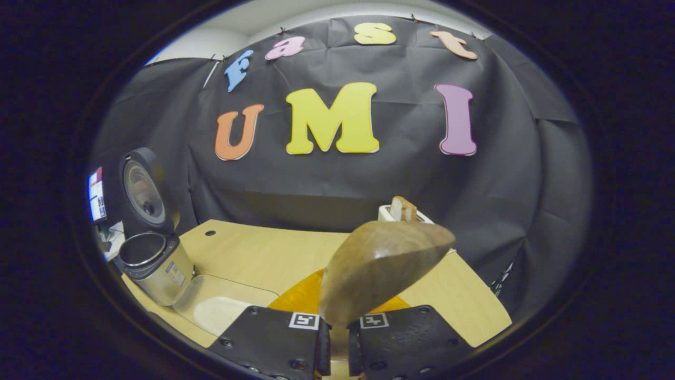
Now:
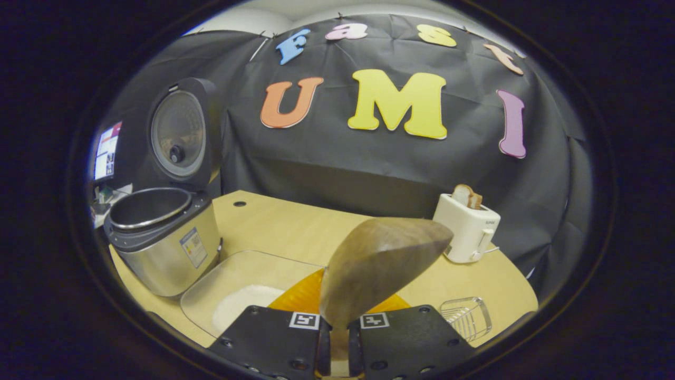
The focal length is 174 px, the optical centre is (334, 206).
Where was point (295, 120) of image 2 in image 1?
[243, 151]
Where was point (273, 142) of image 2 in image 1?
[229, 174]
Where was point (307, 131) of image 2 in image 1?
[254, 160]
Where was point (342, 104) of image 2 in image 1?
[280, 130]
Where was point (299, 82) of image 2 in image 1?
[243, 111]
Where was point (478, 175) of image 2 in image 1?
[419, 181]
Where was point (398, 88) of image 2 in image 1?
[328, 106]
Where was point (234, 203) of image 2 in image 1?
[205, 233]
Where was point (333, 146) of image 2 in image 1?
[277, 173]
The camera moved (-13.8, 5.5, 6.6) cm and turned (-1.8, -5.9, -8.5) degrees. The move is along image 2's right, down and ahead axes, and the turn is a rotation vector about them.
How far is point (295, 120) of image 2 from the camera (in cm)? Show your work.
Same point in image 1: (243, 151)
Lens distortion: too large to triangulate
Depth by eye ~ 67.2 cm
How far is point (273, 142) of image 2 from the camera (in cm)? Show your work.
Same point in image 1: (229, 174)
Lens distortion: too large to triangulate
Depth by eye ~ 72.8 cm
